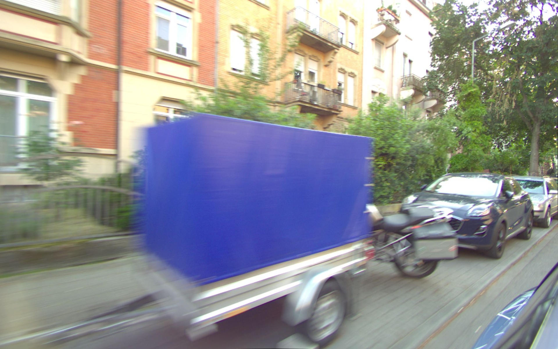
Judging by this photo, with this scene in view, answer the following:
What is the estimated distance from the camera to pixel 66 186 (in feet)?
13.4

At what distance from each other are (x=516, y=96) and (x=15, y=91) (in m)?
22.2

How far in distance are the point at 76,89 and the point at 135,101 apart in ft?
5.56

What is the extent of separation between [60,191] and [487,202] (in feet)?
22.8

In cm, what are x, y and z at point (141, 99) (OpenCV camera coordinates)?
(-473, -246, 1021)

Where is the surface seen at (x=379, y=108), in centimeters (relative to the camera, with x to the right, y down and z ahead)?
(365, -212, 1010)

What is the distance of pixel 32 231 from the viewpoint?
15.9 feet

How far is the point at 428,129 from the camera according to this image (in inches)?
482

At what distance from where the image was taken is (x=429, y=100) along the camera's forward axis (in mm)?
24982

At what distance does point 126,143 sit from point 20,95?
3.00 metres

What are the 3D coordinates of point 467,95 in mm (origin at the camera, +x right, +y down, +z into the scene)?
(10320, -3924, 15499)

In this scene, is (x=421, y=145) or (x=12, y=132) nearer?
(x=12, y=132)

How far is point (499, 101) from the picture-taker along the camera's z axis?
17787mm

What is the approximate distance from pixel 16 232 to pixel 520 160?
90.9 ft

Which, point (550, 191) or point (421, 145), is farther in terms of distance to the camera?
point (421, 145)

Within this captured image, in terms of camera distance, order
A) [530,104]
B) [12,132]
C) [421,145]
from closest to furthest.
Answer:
1. [12,132]
2. [421,145]
3. [530,104]

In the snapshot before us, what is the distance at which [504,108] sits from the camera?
53.8ft

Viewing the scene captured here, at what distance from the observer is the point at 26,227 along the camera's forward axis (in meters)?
4.80

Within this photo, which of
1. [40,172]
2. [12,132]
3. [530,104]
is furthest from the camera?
[530,104]

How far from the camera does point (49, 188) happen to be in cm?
396

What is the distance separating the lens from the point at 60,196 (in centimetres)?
406

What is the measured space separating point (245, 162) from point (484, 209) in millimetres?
5125

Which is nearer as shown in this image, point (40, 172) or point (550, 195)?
point (40, 172)
